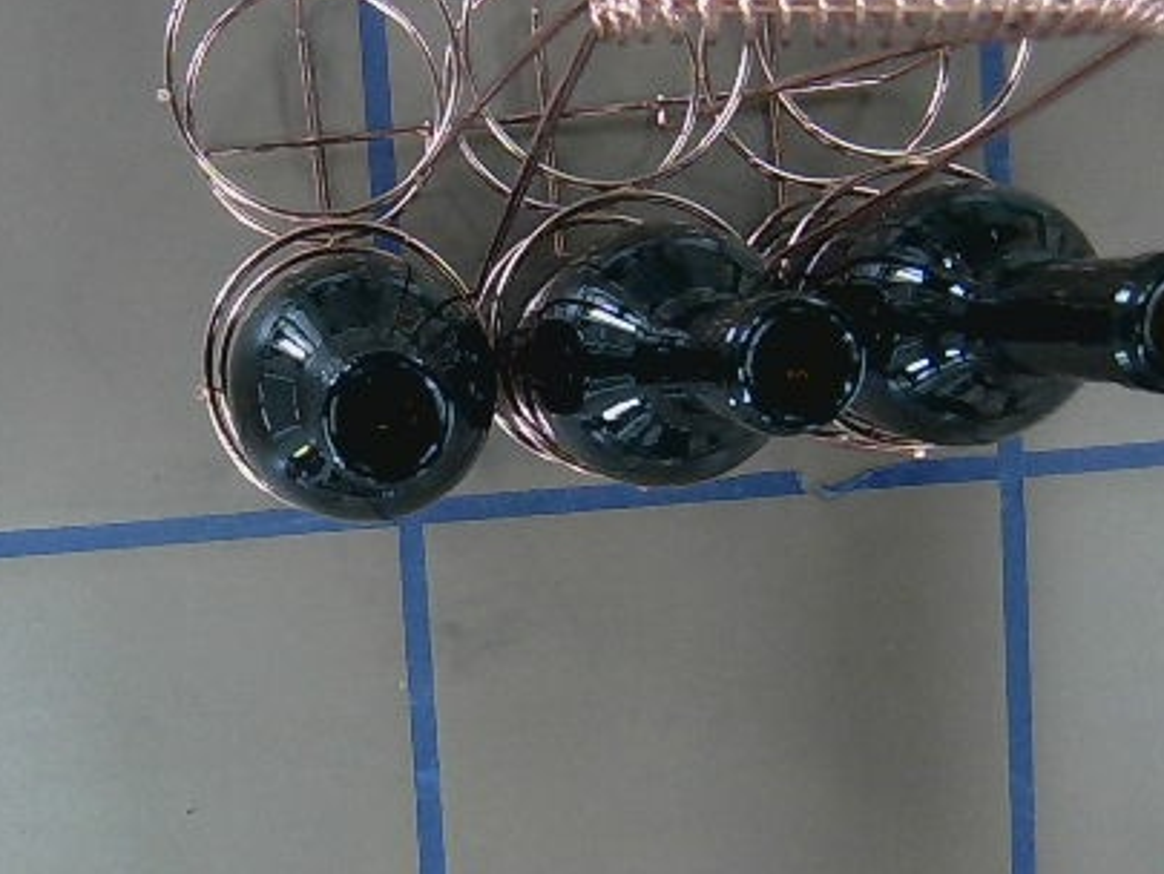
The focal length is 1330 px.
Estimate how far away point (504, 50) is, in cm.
50.0
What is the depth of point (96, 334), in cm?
50.0
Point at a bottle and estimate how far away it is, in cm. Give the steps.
Location: (984, 309)
Edges: (1003, 188), (1058, 402)
Apparent span = sqrt((1058 - 1003)**2 + (402 - 188)**2) = 221 px
Physical span ~ 5.8 cm
Depth = focal length * physical span / apparent span = 1330 * 5.8 / 221 = 34.9 cm
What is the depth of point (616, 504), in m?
0.52
